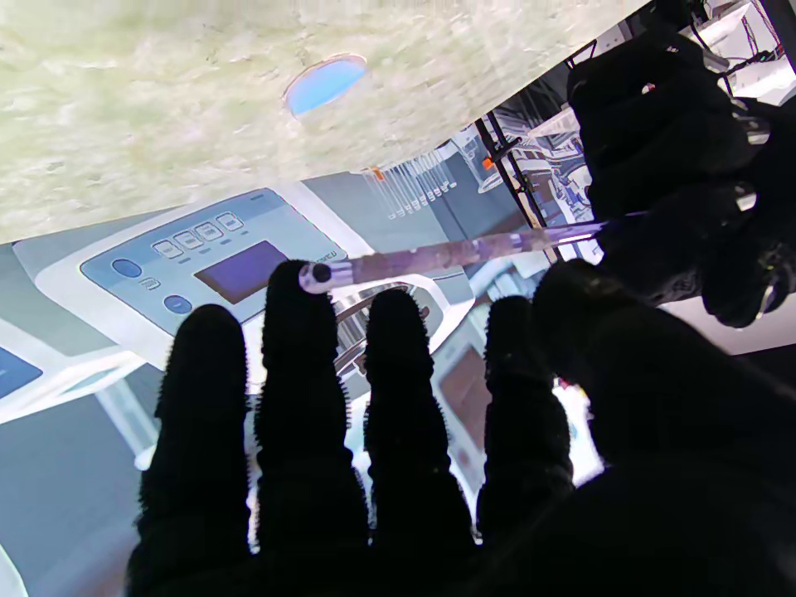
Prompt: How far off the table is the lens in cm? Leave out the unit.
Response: 18.6

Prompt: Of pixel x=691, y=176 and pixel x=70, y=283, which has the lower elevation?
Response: pixel x=70, y=283

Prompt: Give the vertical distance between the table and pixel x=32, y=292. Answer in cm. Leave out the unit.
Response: 3.9

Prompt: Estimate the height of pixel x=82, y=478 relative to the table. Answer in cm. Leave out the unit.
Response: 23.2

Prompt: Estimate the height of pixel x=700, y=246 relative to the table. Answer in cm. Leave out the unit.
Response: 22.4

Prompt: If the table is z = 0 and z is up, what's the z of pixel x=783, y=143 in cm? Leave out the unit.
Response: 21.4

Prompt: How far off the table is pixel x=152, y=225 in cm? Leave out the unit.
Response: 0.0

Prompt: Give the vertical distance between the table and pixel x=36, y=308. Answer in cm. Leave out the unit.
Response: 5.7

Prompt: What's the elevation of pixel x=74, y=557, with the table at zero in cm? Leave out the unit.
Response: 29.1

